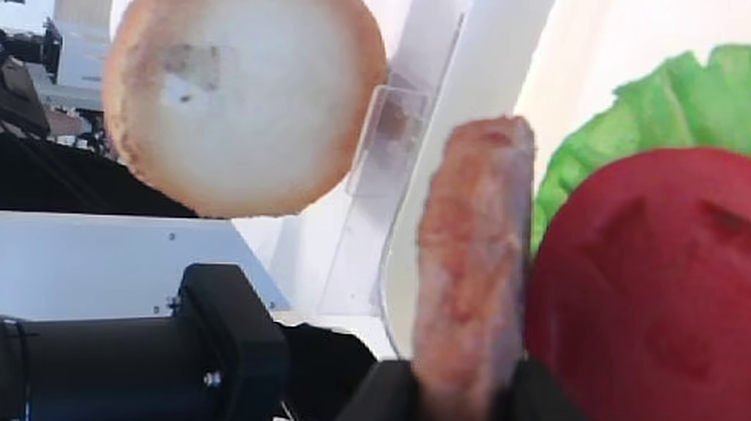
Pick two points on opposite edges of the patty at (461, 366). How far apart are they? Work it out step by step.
Physical size: about 1.5 cm
Opposite edges: (411, 364), (514, 370)
Size in pixels = sqrt((514 - 411)^2 + (370 - 364)^2) = 103 px
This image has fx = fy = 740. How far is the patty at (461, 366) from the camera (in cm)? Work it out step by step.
Distance from the camera = focal length * physical size / size in pixels = 740 * 1.5 / 103 = 10.8 cm
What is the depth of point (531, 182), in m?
0.13
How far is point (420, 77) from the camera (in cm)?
27.1
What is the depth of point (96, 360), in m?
0.37
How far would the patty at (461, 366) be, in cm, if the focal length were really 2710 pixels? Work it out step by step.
Distance from the camera = focal length * physical size / size in pixels = 2710 * 1.5 / 103 = 39.5 cm
